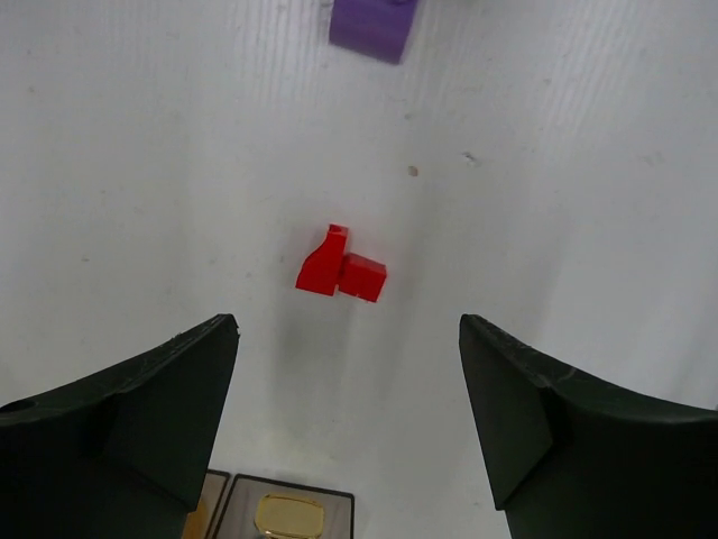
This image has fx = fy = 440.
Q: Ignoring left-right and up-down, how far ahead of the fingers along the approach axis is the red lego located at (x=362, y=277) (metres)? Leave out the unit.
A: 0.051
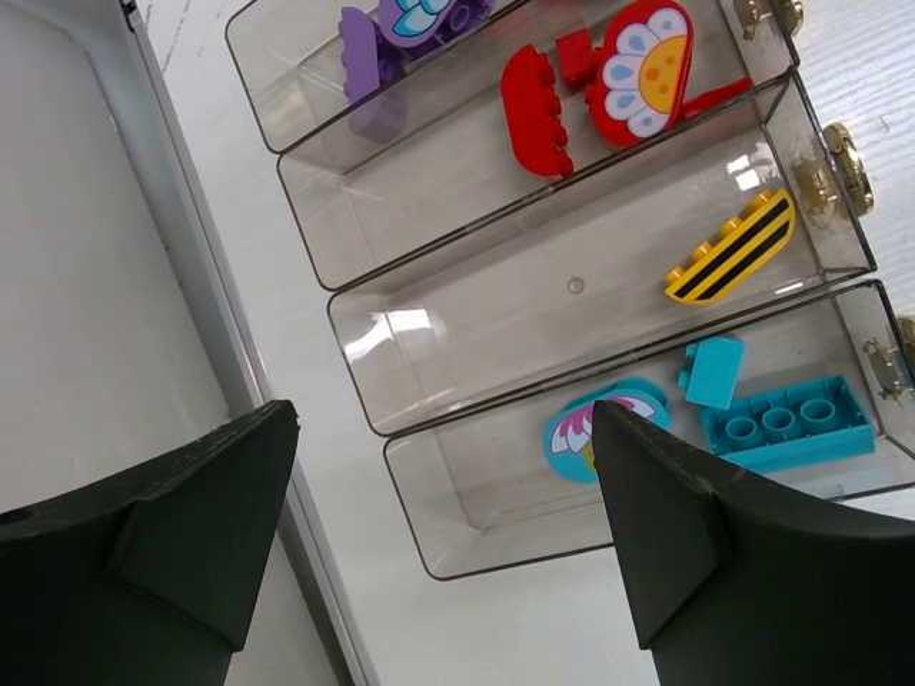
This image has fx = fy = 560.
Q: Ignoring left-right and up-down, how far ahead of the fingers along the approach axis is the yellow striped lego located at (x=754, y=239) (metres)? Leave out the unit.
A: 0.104
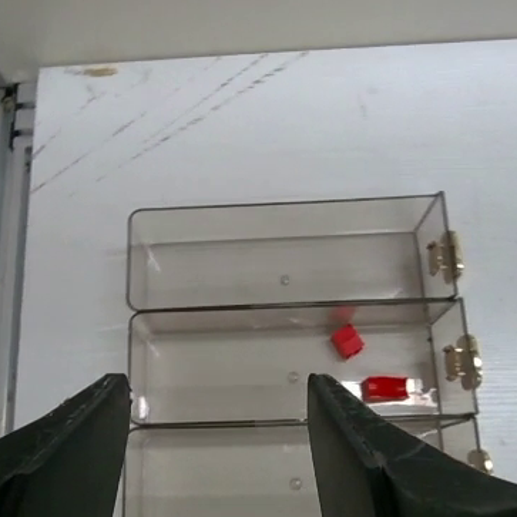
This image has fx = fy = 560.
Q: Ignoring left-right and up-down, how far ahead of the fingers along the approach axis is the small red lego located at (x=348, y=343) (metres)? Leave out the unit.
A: 0.169
